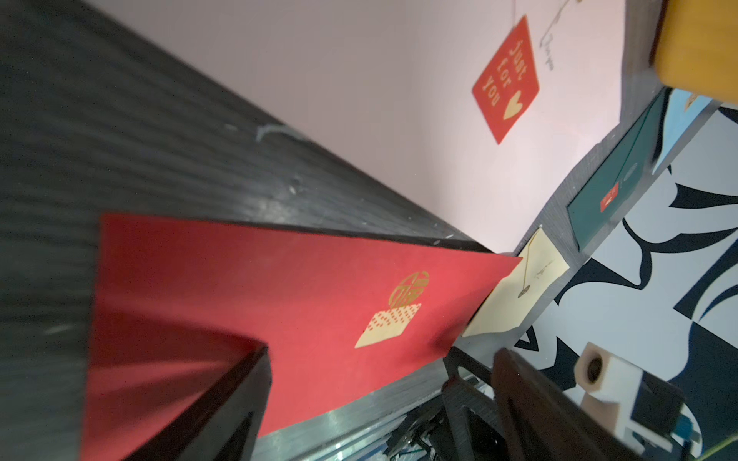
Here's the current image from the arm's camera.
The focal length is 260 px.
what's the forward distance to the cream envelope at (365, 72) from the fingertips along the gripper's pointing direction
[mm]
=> about 10 millimetres
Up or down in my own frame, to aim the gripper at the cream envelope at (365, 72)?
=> up
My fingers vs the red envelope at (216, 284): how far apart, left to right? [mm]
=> 42 millimetres left
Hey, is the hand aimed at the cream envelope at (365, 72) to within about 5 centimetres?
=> no
